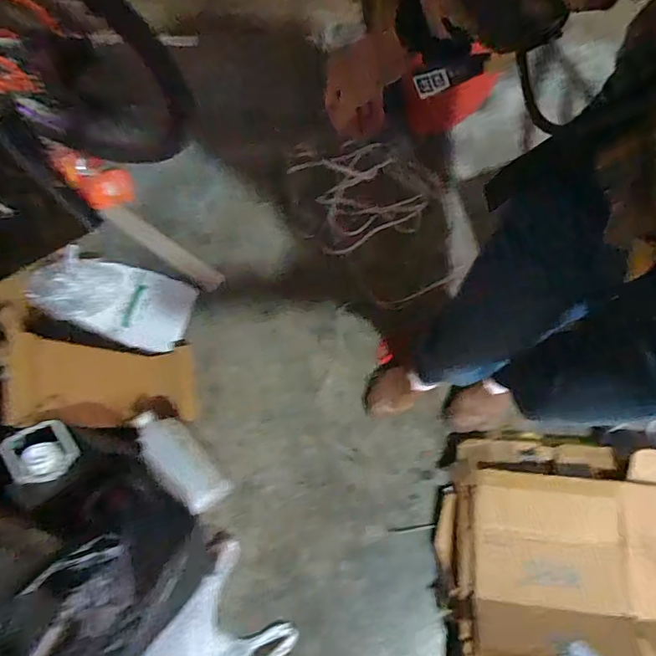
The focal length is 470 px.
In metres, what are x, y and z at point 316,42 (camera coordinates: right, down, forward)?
(-0.035, -0.881, 1.441)

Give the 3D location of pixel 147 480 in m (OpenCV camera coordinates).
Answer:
(-0.328, 0.277, 0.849)

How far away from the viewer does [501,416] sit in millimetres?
1065

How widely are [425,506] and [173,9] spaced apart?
5.002 feet

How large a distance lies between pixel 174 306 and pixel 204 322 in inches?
3.59

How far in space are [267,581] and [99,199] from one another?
3.338ft

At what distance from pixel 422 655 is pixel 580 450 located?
56.2 cm

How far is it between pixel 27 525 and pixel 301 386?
0.60m

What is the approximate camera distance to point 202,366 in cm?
113.2

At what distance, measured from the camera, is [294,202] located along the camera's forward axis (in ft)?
4.26

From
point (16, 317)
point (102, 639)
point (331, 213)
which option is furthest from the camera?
point (331, 213)

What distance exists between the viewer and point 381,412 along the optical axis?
3.609ft

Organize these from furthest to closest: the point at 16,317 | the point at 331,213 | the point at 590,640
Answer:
the point at 331,213 → the point at 16,317 → the point at 590,640

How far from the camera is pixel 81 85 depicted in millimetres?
1215

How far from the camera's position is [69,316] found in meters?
1.14

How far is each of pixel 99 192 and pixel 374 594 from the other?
3.880 ft

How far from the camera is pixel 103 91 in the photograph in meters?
1.28

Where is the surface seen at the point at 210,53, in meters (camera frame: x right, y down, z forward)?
(-0.380, -0.888, 1.509)

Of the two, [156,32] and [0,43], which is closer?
[0,43]

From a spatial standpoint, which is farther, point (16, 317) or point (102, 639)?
point (16, 317)

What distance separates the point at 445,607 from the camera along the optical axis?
37.69 inches

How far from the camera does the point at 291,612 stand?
3.240ft

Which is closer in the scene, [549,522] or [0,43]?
[549,522]
